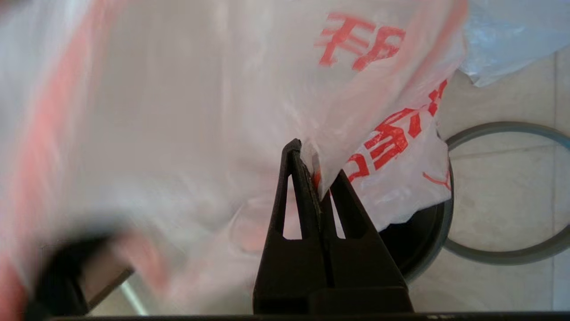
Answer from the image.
The distance between the lens and the surface at <433, 279> is 54 cm.
Looking through the camera, the surface at <474, 116> is about 45 cm away.
From where the picture was taken, the surface at <563, 282> is about 47 cm away.
The estimated depth of the surface at <544, 284> from the camera is 48 cm.
The real-world distance between the surface at <554, 41> and the surface at <474, 116> is approximately 14 cm.
In camera coordinates, the surface at <532, 114> has a depth of 42 cm.
From the look of it, the surface at <554, 41> is 32 cm from the camera.
